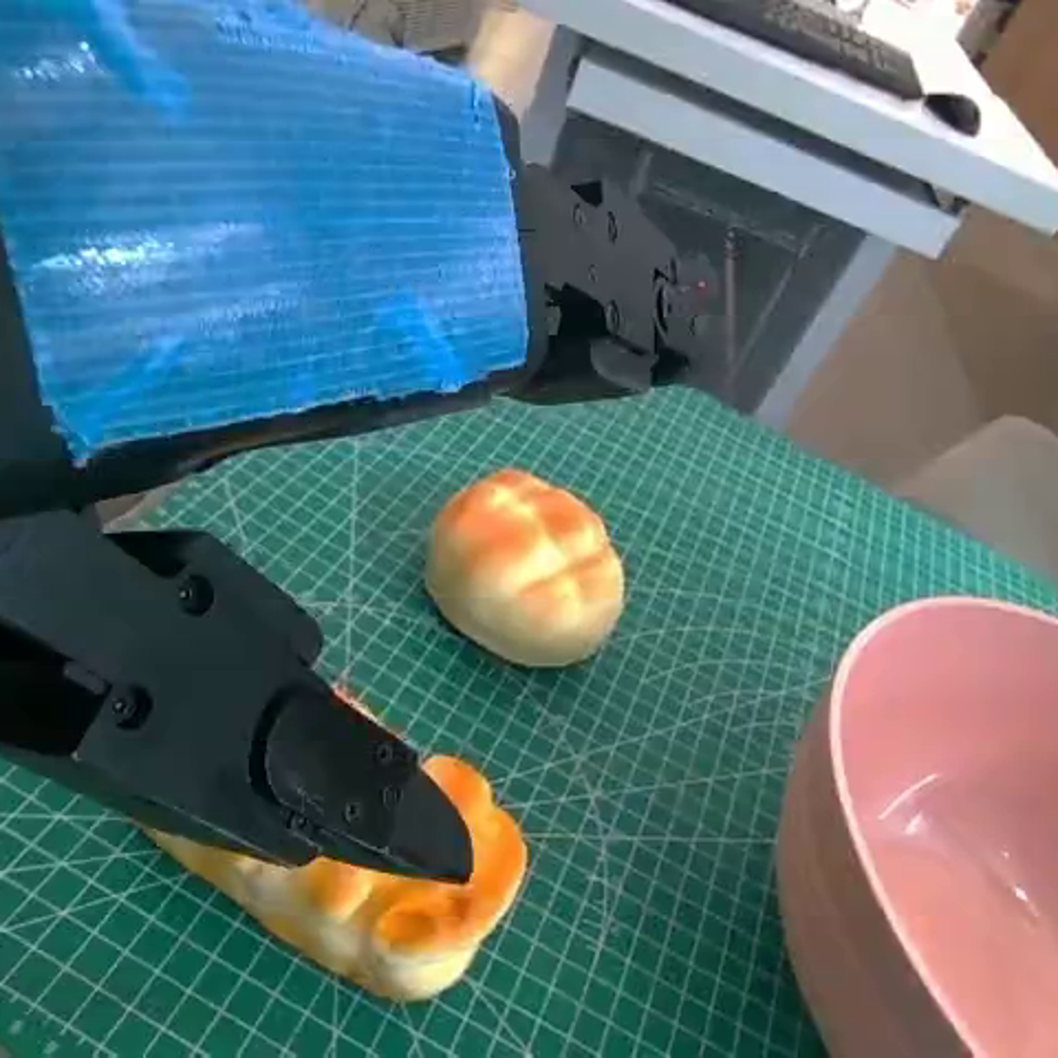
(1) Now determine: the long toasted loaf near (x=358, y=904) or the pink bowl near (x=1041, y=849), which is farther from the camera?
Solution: The pink bowl
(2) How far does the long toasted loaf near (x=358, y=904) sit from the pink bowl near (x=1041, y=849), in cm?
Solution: Roughly 26.1 centimeters
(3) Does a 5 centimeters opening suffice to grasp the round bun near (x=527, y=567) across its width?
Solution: No
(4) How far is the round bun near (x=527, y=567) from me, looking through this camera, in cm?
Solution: Roughly 30.6 centimeters
